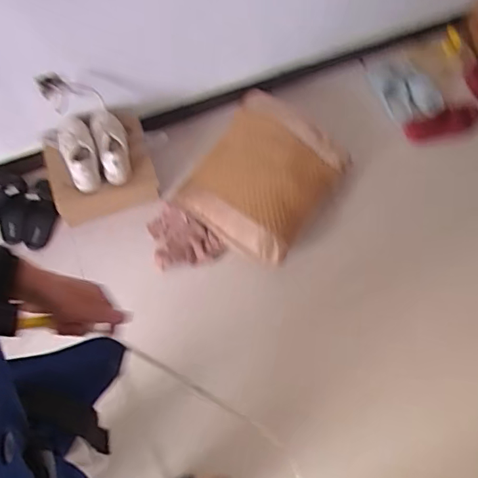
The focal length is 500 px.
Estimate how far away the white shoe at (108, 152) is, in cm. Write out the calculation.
Opposite edges: (101, 110), (124, 184)
True size across the line of sight ~ 24.0 cm
Apparent size = sqrt((124 - 101)**2 + (184 - 110)**2) = 77 px
Depth = focal length * true size / apparent size = 500 * 24.0 / 77 = 155.8 cm
